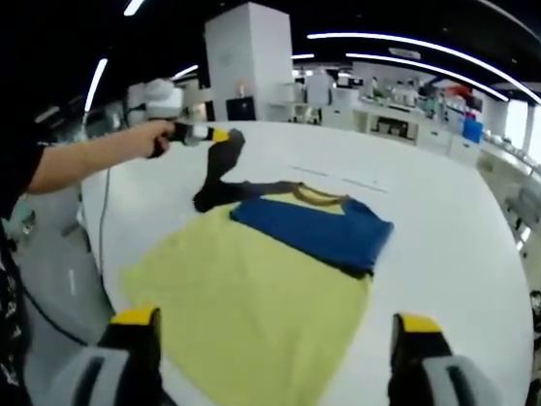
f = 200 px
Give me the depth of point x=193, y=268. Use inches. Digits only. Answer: 11.7
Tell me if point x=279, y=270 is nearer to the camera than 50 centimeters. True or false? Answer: true
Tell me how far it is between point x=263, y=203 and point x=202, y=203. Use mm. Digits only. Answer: 145
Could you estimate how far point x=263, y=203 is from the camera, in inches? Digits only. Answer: 17.1
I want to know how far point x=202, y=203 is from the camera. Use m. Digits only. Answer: 0.457
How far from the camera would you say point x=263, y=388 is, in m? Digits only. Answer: 0.146
